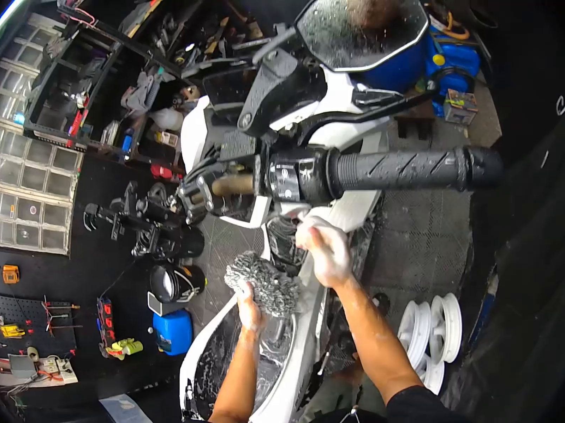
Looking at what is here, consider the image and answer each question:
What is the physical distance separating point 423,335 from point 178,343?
1965 millimetres

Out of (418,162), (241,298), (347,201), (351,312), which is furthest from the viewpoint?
(347,201)

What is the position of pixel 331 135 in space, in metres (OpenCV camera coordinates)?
(0.073, -0.111, 0.300)

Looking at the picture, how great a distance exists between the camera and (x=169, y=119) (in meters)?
1.439

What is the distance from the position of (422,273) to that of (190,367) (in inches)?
50.80

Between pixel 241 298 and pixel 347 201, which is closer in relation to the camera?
pixel 241 298

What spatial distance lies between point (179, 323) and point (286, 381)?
1428 millimetres

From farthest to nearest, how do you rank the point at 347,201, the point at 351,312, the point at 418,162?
1. the point at 347,201
2. the point at 351,312
3. the point at 418,162

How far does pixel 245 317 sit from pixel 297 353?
11.57 inches

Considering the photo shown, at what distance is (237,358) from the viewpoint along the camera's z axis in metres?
0.418

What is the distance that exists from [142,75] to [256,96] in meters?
1.574

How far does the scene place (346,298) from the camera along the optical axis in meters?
0.332

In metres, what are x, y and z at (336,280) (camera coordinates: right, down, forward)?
(0.084, 0.106, 0.318)

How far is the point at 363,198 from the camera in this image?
56.8cm

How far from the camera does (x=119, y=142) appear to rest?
1154 mm

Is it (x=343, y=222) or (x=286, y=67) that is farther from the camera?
(x=343, y=222)

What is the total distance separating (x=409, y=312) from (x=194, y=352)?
108.5cm

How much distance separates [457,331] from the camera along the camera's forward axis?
0.623 m

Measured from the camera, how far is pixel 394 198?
114.8 cm

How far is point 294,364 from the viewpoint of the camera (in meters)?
0.589

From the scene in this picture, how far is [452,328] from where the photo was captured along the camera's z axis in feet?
2.122

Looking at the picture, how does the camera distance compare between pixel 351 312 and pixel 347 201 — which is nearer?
pixel 351 312

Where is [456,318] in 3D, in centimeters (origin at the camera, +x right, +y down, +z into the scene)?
(80.4, 48.4, 66.2)
